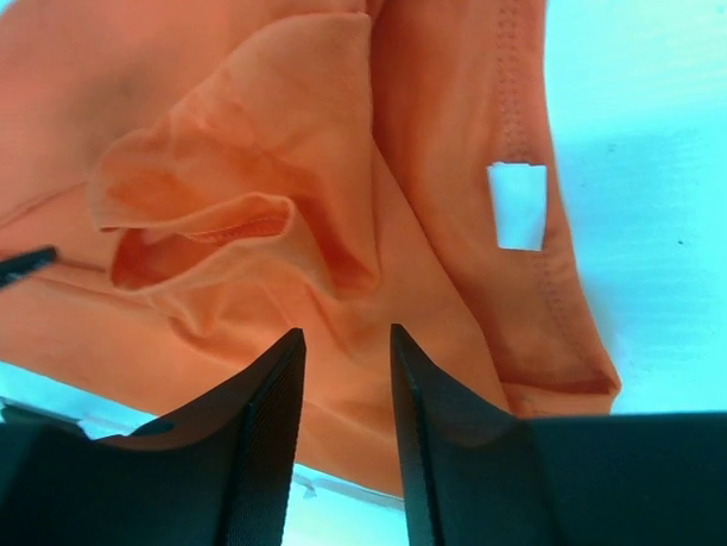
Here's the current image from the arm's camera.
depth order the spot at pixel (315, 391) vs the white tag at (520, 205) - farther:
spot at pixel (315, 391)
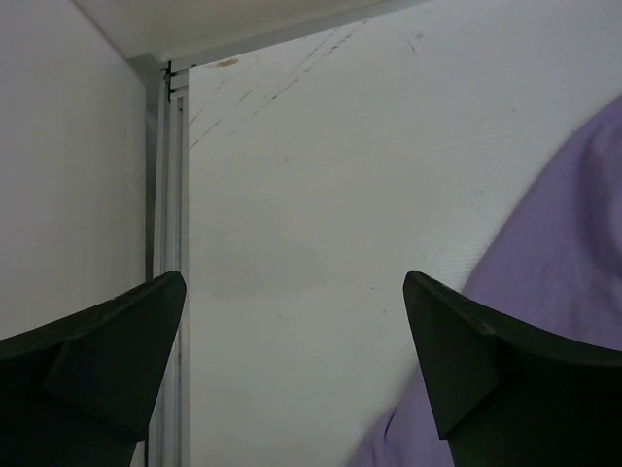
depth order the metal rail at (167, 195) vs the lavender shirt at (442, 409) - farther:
metal rail
